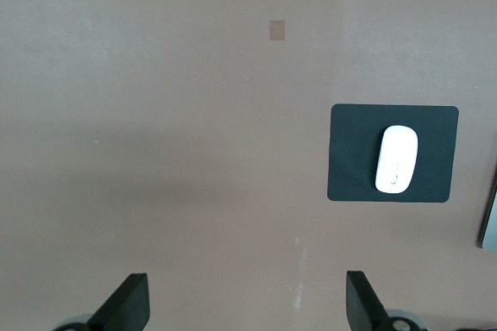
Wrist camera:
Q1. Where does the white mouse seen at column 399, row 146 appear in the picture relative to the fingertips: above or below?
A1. The white mouse seen at column 399, row 146 appears above the fingertips in the picture.

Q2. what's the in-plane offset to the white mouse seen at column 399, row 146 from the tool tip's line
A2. I'd say 8.5 in right and 1.5 in up.

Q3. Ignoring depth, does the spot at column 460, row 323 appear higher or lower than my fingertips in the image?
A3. In the image, the spot at column 460, row 323 appears lower than the fingertips.

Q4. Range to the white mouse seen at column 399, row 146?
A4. It's roughly 20.9 in from the lens.

